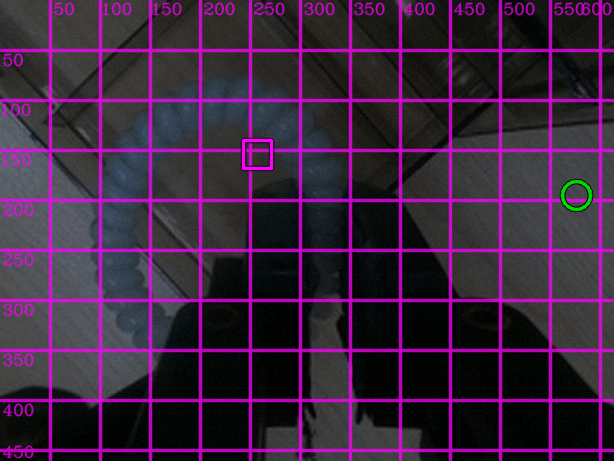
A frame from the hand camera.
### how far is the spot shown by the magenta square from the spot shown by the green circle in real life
99 mm

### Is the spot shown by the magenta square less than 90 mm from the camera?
no

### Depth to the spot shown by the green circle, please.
179 mm

